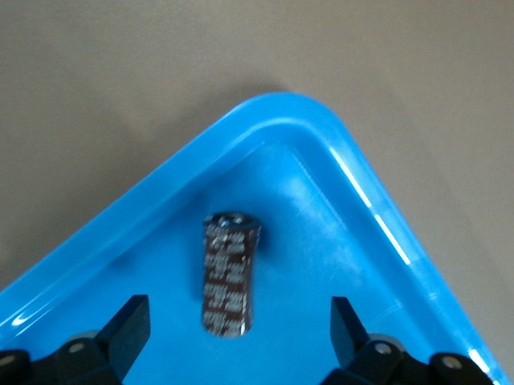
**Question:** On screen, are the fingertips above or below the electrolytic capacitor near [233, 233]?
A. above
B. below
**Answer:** B.

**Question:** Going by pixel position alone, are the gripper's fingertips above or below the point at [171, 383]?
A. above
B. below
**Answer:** A.

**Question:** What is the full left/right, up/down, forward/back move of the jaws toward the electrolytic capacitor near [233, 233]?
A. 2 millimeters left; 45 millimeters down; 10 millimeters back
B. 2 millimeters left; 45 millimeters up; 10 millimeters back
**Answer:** B.

